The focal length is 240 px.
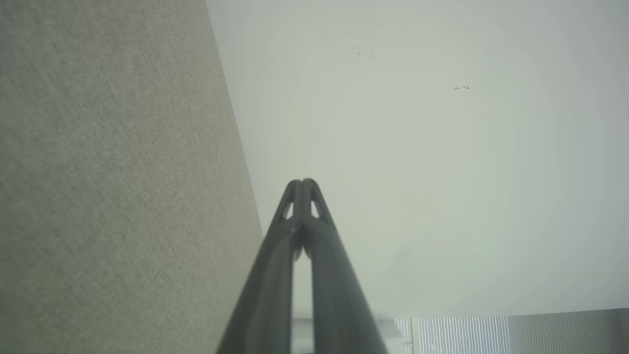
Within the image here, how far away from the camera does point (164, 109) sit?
219 millimetres

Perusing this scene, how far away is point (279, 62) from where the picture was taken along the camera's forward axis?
56.7 cm

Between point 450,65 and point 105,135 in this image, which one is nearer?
point 105,135

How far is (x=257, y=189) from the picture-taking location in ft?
2.519

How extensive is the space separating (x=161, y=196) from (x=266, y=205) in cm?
60.8

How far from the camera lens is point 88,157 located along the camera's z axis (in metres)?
0.145

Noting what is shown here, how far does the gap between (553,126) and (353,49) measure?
588mm

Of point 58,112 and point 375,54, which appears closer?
point 58,112

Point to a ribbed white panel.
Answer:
[461,334]

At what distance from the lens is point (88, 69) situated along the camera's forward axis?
0.478ft

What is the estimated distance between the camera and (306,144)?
0.685 metres

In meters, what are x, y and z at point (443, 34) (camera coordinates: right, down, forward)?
(0.294, -0.301, 0.536)

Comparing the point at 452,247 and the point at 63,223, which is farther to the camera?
the point at 452,247

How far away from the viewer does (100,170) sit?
153 mm

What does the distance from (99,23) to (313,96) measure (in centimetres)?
48.7

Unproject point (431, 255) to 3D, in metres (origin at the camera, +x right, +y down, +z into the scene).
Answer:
(0.435, 0.323, 0.884)

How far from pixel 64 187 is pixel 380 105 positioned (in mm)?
611

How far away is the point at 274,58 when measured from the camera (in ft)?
1.848
